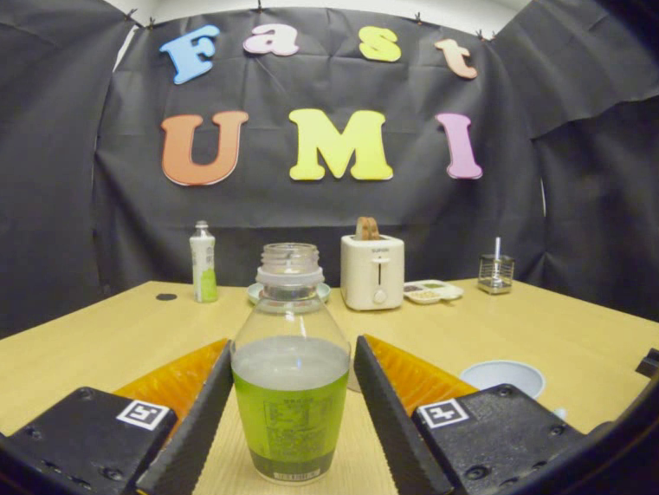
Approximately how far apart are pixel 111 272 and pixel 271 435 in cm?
97.7

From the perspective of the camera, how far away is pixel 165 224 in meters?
0.80

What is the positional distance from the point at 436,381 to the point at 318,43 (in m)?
1.25

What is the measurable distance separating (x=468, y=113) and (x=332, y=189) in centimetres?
70.0

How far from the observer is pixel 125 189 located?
0.74 metres

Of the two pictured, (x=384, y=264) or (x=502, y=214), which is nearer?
(x=384, y=264)

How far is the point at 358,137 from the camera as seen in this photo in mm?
881

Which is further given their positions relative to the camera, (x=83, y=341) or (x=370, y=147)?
(x=370, y=147)

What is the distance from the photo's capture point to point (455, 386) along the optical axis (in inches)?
3.72

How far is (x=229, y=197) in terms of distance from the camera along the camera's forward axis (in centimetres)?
83.9

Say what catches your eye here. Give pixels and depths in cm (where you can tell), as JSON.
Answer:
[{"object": "flat white dish", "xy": [432, 291], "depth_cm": 67.6}, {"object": "cream toaster", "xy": [372, 271], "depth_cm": 58.0}, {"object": "small glass holder", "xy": [496, 273]}, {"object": "pale round plate", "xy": [256, 291]}, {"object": "white cup", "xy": [503, 377]}, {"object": "juice bottle", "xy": [291, 380], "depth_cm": 10.9}]

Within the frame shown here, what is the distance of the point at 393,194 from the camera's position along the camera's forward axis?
35.24 inches

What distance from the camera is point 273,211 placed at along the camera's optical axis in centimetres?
85.9

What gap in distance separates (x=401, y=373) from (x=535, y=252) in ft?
3.94

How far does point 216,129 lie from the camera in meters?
0.82

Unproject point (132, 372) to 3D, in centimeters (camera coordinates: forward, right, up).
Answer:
(25.4, -24.1, -19.1)

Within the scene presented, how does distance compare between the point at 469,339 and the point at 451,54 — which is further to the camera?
the point at 451,54

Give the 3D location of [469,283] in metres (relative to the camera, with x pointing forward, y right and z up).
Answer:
(0.781, 0.436, -0.134)
